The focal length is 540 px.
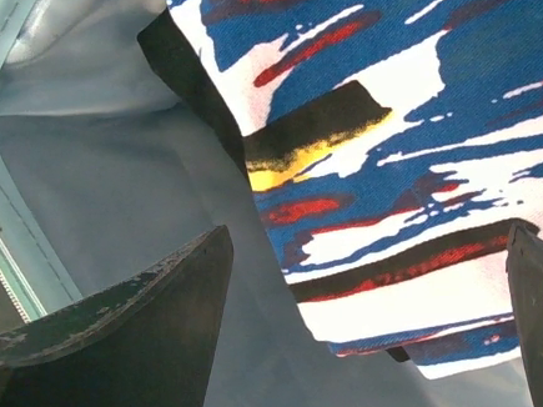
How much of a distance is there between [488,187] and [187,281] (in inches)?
4.29

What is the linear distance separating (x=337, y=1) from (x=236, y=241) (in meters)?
0.152

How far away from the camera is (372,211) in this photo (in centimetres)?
19.8

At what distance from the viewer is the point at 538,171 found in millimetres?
164

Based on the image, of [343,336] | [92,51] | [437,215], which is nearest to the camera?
[437,215]

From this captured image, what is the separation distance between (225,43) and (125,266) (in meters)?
0.128

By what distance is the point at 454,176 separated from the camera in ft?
0.590

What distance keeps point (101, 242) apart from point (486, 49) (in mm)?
197

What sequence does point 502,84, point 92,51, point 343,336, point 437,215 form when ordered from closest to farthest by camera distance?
point 502,84 → point 437,215 → point 343,336 → point 92,51

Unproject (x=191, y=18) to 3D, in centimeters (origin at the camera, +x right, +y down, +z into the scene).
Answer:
(-2.8, -6.8, 20.2)

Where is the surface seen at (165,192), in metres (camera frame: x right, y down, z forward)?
(-0.054, -0.006, 0.300)

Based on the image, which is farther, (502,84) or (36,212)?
(36,212)

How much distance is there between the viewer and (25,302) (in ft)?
0.818

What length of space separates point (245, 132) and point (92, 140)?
114 millimetres

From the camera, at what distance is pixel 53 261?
10.17 inches

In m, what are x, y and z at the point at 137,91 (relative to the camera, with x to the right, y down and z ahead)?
(-0.065, -0.056, 0.285)

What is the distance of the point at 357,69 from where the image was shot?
19.0 centimetres

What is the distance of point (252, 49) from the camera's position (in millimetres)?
197

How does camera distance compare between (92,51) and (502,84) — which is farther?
(92,51)

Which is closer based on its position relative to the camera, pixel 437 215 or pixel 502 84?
pixel 502 84

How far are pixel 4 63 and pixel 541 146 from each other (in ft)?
0.728

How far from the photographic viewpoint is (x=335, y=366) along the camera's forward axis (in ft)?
0.939

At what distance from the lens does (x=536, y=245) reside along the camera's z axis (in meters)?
0.118
